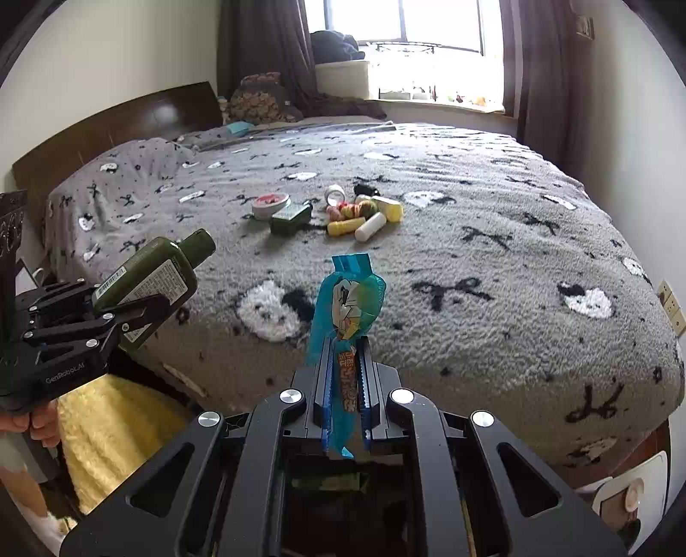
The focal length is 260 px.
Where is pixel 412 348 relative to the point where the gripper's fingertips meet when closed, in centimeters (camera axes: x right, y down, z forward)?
(6.0, 2.2, 9.1)

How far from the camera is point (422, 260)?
30.6cm

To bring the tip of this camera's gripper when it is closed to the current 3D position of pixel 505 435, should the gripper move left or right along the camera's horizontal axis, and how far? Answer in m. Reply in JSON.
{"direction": "right", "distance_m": 0.042}

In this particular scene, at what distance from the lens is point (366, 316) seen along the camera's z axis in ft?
0.363

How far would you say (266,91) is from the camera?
4.709ft

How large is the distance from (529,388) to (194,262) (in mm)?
289

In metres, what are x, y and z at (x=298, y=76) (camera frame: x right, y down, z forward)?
(-0.300, -1.410, 1.398)

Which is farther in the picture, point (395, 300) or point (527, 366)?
point (395, 300)

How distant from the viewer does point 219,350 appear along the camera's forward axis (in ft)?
0.868

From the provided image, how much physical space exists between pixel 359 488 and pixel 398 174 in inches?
27.61

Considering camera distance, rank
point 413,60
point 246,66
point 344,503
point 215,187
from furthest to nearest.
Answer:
1. point 413,60
2. point 246,66
3. point 215,187
4. point 344,503

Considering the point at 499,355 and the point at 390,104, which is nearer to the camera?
the point at 499,355

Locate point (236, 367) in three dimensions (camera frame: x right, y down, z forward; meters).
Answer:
(-0.114, 0.093, 0.259)

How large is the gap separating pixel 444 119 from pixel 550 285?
5.388ft

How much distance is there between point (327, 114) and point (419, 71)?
101.2cm

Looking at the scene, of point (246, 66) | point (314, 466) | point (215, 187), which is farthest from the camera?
point (246, 66)

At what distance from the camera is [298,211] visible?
38.5 cm

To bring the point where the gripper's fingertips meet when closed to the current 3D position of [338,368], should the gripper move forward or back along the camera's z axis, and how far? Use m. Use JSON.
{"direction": "back", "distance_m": 0.025}

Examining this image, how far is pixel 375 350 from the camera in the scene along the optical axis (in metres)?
0.227

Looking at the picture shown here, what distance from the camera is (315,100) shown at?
1.525 m

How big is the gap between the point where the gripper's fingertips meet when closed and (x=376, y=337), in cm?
10.9

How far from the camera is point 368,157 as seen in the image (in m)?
0.658

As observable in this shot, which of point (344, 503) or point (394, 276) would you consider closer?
point (394, 276)

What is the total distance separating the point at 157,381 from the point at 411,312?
0.559 m

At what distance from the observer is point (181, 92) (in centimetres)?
115.6

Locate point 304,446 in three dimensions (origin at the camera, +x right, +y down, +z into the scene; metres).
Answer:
(-0.010, 0.045, 0.062)

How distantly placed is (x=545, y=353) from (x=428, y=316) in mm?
125
